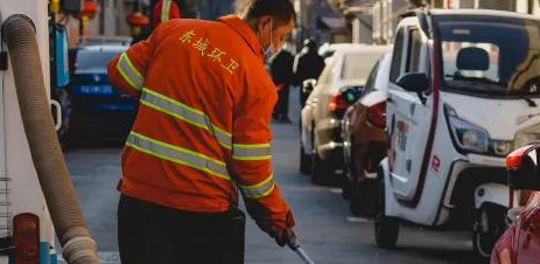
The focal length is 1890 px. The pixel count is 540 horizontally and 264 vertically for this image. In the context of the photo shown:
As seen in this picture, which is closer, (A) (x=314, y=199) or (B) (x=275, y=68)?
(A) (x=314, y=199)

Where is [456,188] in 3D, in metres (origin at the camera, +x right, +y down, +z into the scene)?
(1.40, 0.42, 14.15)

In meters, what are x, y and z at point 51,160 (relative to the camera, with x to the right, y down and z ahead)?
(-0.97, 0.13, 8.52)

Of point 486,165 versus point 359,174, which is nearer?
point 486,165

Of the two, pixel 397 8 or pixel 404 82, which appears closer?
pixel 404 82

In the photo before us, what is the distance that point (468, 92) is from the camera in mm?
14314

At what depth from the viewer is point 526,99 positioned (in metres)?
14.3

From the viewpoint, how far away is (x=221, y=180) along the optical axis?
24.3 feet

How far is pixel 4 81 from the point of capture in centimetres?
909

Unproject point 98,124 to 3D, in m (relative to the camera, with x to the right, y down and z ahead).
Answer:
(-2.57, -0.11, 28.55)

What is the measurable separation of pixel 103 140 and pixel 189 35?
76.5 feet

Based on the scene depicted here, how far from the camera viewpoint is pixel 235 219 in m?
7.47

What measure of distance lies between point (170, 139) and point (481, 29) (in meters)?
7.73

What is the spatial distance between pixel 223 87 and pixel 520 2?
83.1 feet

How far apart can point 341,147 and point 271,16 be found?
44.4 feet

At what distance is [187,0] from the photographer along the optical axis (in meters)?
70.0

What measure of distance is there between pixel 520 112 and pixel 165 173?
7.23m

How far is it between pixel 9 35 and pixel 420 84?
5791mm

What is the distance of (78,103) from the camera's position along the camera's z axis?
2845 centimetres

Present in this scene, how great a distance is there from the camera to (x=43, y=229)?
920 cm

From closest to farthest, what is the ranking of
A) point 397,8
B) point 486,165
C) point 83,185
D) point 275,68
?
point 486,165
point 83,185
point 275,68
point 397,8

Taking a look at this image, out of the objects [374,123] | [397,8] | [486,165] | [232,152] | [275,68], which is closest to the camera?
[232,152]

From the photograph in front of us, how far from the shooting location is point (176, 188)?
7329 mm
